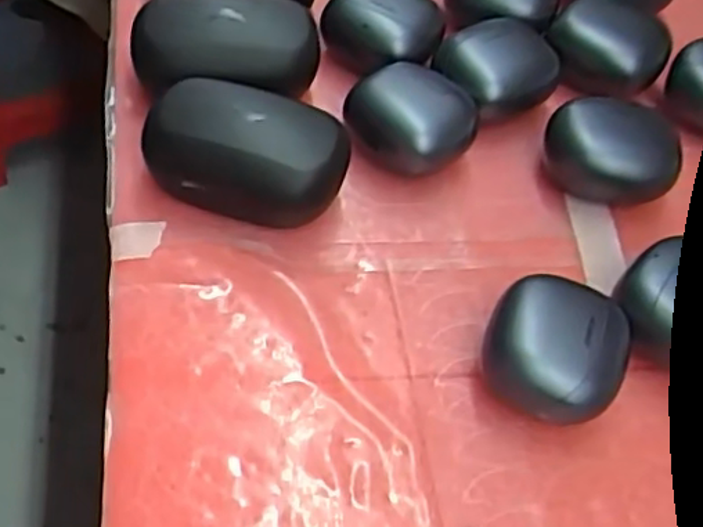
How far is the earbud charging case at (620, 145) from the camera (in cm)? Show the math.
Opposite edges: (542, 151), (682, 151)
Real size: about 6.4 cm
Size in the image = 682 - 542 = 140 px
Focal length: about 780 px
Depth = focal length * real size / size in the image = 780 * 6.4 / 140 = 35.7 cm
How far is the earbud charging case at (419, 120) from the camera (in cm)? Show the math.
Opposite edges: (344, 120), (478, 120)
Real size: about 6.1 cm
Size in the image = 478 - 344 = 134 px
Depth = focal length * real size / size in the image = 780 * 6.1 / 134 = 35.5 cm
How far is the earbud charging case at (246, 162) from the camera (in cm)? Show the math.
Opposite edges: (144, 123), (344, 180)
Real size: about 9.0 cm
Size in the image = sqrt((344 - 144)^2 + (180 - 123)^2) = 208 px
Depth = focal length * real size / size in the image = 780 * 9.0 / 208 = 33.8 cm
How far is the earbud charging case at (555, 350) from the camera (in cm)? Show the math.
Opposite edges: (555, 275), (555, 424)
Real size: about 5.7 cm
Size in the image = 424 - 275 = 149 px
Depth = focal length * real size / size in the image = 780 * 5.7 / 149 = 29.8 cm
